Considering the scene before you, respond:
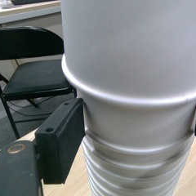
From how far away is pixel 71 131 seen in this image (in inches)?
3.18

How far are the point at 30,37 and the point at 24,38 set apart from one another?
29 millimetres

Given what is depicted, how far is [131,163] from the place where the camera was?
91mm

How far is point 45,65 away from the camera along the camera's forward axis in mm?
1261

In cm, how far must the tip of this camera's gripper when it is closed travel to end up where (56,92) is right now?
98.4

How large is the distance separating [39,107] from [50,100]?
0.105 meters

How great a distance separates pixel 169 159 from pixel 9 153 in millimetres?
75

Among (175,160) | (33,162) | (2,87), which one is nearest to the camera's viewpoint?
(33,162)

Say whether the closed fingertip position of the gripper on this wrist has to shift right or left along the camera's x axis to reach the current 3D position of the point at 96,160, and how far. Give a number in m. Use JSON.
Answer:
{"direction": "left", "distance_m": 0.026}

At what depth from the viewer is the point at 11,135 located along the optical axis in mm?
1373

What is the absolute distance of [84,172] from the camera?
0.351m

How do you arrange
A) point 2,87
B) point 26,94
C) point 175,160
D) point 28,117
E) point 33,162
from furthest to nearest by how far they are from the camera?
point 28,117 > point 2,87 > point 26,94 > point 175,160 > point 33,162

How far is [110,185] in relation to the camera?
0.362 ft

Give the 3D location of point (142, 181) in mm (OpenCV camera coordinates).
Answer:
(25, 47, 97)

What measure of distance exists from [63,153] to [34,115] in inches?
58.12

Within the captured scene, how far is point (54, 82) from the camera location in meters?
1.085

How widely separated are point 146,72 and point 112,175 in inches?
2.58

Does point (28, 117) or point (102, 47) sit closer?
point (102, 47)

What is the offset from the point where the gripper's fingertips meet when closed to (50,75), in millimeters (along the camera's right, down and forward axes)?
(-315, -146, 1037)

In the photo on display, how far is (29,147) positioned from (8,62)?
4.648 feet

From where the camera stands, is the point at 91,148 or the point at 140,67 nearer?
the point at 140,67

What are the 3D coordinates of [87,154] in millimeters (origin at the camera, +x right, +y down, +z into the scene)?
(-6, 37, 118)

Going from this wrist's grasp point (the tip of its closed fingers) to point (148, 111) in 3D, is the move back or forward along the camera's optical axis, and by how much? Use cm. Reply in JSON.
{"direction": "back", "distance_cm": 3.9}

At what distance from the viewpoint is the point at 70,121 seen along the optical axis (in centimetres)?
7.9

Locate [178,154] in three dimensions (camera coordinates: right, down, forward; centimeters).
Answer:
(4.4, 3.1, 9.2)

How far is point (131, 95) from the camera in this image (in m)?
0.069

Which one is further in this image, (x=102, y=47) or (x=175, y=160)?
(x=175, y=160)
